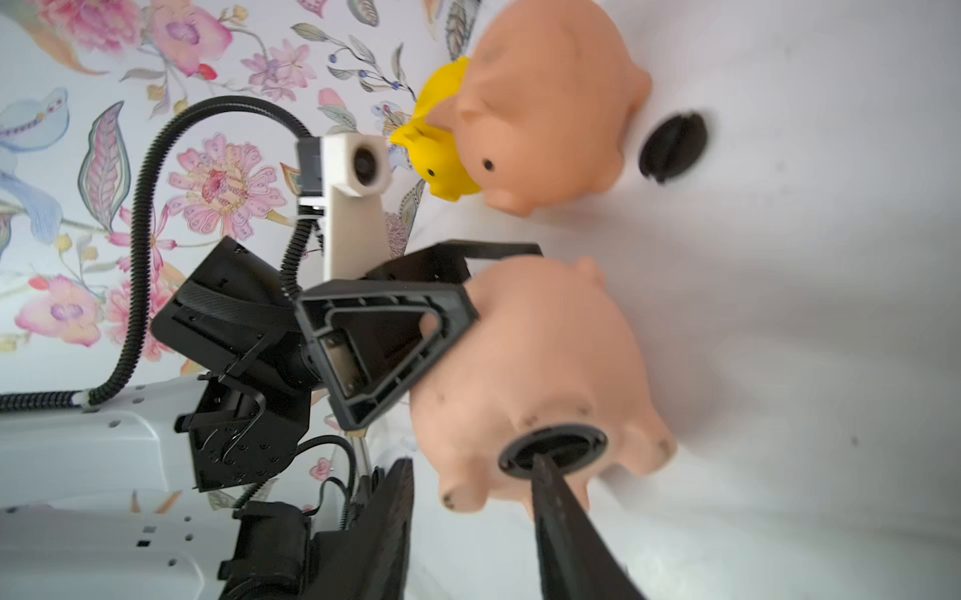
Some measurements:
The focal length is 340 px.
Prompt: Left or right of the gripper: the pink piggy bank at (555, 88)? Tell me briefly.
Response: Right!

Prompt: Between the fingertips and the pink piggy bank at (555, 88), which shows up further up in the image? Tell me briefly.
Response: The pink piggy bank at (555, 88) is further up in the image.

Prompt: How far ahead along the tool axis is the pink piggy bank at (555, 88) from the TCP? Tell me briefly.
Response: 12.9 cm more.

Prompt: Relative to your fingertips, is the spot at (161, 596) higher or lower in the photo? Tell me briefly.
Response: In the photo, the spot at (161, 596) appears lower than the fingertips.

